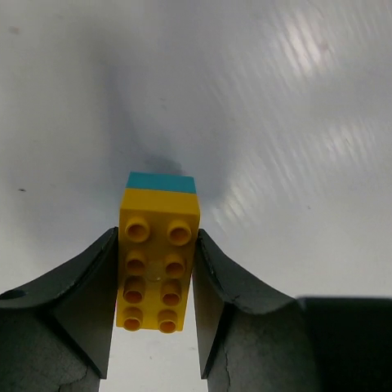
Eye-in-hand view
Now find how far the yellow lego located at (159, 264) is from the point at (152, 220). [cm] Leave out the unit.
2.1
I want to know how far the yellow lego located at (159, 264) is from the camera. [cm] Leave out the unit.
13.2
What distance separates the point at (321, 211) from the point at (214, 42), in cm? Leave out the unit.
10.3
